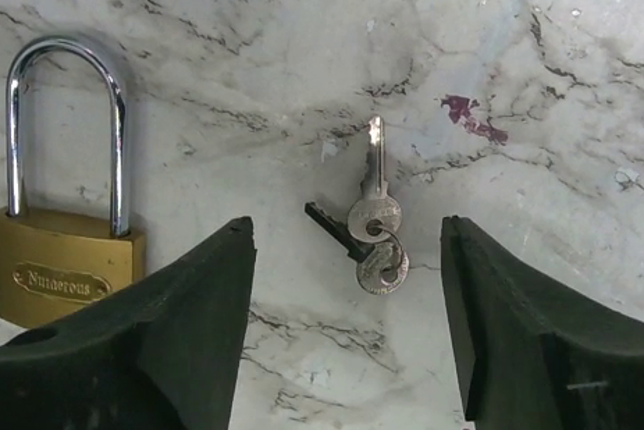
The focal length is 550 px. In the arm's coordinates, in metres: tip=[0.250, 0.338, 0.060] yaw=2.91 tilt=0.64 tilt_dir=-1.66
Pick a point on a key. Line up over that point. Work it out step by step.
Key: at (377, 205)
Spot straight below the gripper: (369, 184)
Offset right in the image ≈ 0.003 m
Offset up in the image ≈ -0.008 m
Image right, in the arm's axes = (cos(yaw), sin(yaw)) = (cos(2.91), sin(2.91)) = (-0.973, 0.230)
Image up, in the arm's axes = (-sin(yaw), cos(yaw)) = (-0.230, -0.973)
Move = offset right × image right + offset up × image up = 0.003 × (-0.973, 0.230) + (-0.008) × (-0.230, -0.973) = (-0.001, 0.008) m
New position = tip + move = (0.250, 0.338) + (-0.001, 0.008) = (0.249, 0.346) m
Length of the move = √((-0.001)² + 0.008²) = 0.008 m
Lined up before the move (within 0.02 m)? 0.008 < 0.02, so yes
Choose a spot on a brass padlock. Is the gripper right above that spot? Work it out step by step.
Brass padlock: at (59, 260)
Spot straight below the gripper: (369, 184)
Offset right in the image ≈ -0.113 m
Offset up in the image ≈ -0.026 m
Image right, in the arm's axes = (cos(yaw), sin(yaw)) = (cos(2.91), sin(2.91)) = (-0.973, 0.230)
Image up, in the arm's axes = (-sin(yaw), cos(yaw)) = (-0.230, -0.973)
Move = offset right × image right + offset up × image up = -0.113 × (-0.973, 0.230) + (-0.026) × (-0.230, -0.973) = (0.116, -0.001) m
New position = tip + move = (0.250, 0.338) + (0.116, -0.001) = (0.366, 0.337) m
Length of the move = √(0.116² + (-0.001)²) = 0.116 m
Lined up (within 0.02 m)? 0.116 ≥ 0.02, so no
